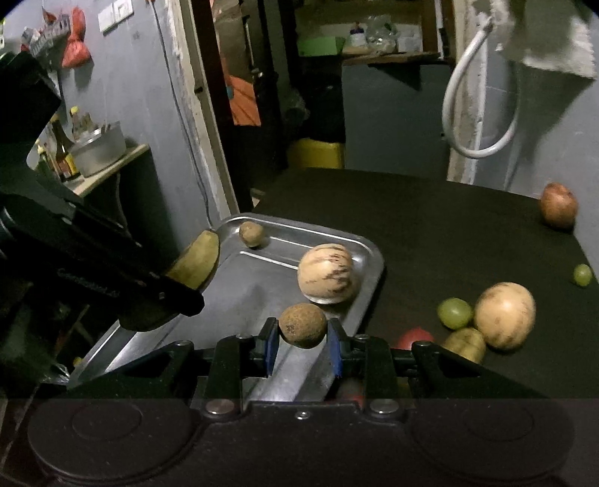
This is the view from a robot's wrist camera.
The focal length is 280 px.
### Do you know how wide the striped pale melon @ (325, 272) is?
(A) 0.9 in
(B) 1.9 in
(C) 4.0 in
B

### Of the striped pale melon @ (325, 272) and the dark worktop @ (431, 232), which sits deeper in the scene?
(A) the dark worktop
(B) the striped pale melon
A

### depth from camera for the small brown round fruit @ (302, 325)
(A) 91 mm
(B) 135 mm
B

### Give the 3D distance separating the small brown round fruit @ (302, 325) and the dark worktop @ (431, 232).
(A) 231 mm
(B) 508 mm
A

